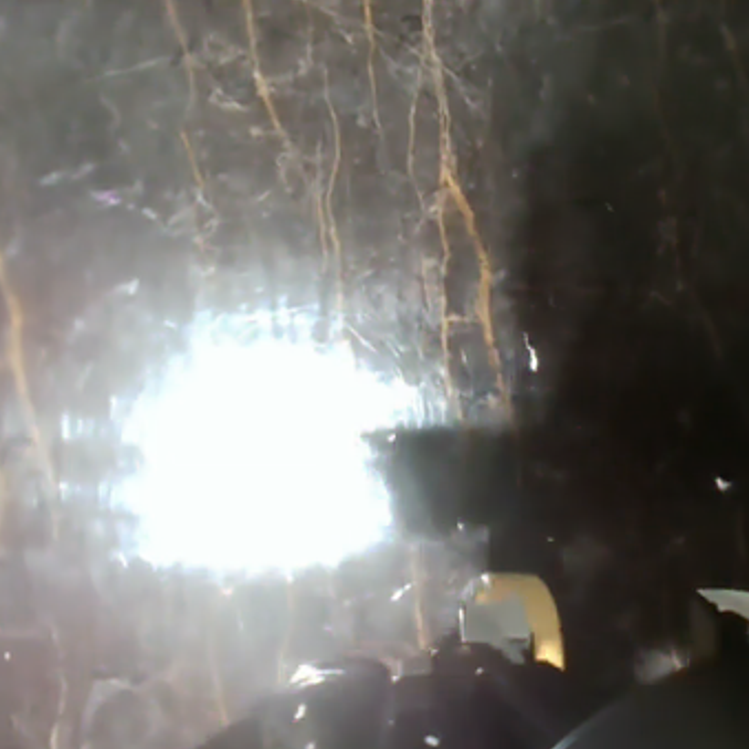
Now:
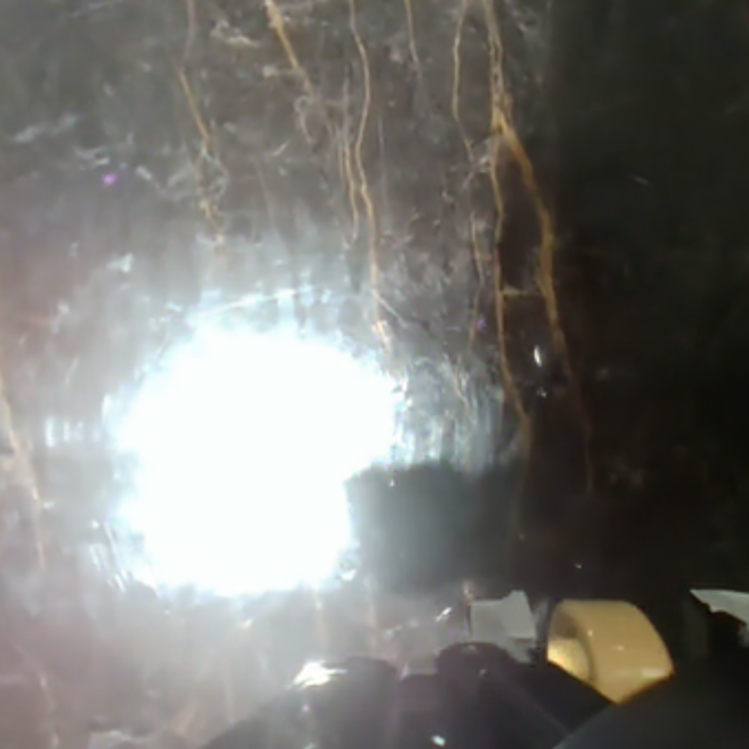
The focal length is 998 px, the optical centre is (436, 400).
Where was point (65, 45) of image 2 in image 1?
[86, 105]
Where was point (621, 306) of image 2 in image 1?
[546, 332]
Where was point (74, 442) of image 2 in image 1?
[85, 436]
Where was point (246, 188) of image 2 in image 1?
[234, 228]
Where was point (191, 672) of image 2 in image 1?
[178, 631]
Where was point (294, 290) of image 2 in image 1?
[273, 313]
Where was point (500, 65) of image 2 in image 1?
[448, 131]
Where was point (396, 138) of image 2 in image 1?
[360, 188]
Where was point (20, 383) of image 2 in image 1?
[41, 385]
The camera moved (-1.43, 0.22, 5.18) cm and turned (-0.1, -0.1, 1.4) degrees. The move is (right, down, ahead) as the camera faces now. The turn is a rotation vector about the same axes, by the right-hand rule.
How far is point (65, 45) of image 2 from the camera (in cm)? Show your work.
Match in image 1: (86, 105)
Lens distortion: small
Corrected for the turn = (86, 105) rotated by (0.1, 0.1, -1.4) degrees = (81, 112)
Parallax in y = 112 - 45 = 67 px
Pixels from centre = 112 - 400 = -288 px
Depth = (focal length × move down - pixels from centre × move ahead) / parallax = (998 × 0.22 - (-288) × 5.18) / 67 = (219.56 - (-1491.84)) / 67 = 1711.4 / 67 = 25.5 cm
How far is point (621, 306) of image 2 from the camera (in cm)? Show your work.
Match in image 1: (546, 332)
Lens distortion: small
Corrected for the turn = (546, 332) rotated by (0.1, 0.1, -1.4) degrees = (546, 328)
Parallax in x = 546 - 621 = -75 px
Pixels from centre = 546 - 436 = 110 px
Depth = (focal length × move right - pixels from centre × move ahead) / parallax = (998 × (-1.43) - 110 × 5.18) / (-75) = (-1427.14 - 569.8) / (-75) = -1996.94 / (-75) = 26.6 cm
